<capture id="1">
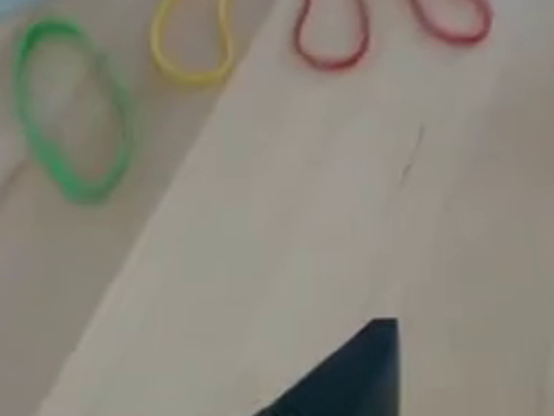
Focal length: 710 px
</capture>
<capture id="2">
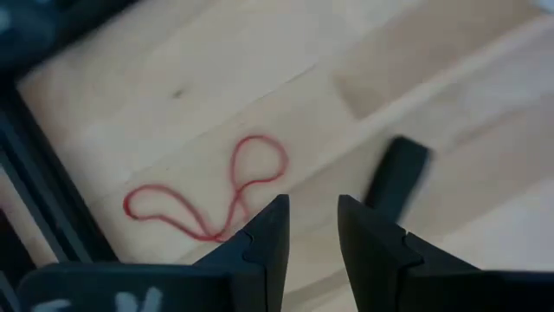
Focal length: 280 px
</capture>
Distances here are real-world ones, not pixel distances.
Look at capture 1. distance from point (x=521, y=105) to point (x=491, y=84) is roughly 15 millimeters
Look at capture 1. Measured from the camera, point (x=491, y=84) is 265 millimeters away.
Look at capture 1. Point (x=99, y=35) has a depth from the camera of 281 millimeters.
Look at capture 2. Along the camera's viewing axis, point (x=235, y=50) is 184 millimeters out.
